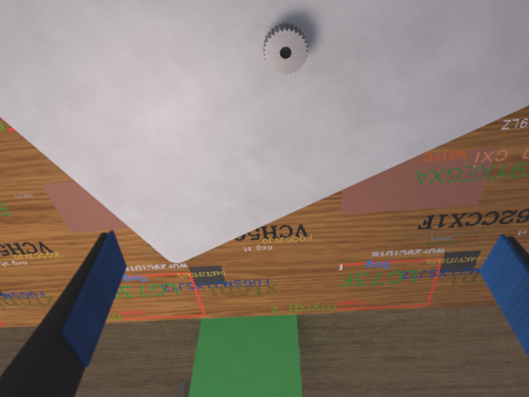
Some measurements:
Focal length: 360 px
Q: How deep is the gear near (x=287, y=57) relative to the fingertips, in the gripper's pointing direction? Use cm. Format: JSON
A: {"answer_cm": 27.5}
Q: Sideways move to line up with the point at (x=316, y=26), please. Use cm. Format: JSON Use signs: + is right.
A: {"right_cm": 3.6}
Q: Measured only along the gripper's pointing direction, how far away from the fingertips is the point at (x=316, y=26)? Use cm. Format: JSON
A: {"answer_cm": 29.4}
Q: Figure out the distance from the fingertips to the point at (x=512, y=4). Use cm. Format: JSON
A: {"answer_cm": 35.9}
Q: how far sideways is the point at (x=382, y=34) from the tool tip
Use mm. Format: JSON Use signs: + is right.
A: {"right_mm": 97}
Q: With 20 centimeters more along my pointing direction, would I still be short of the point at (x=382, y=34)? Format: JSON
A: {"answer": true}
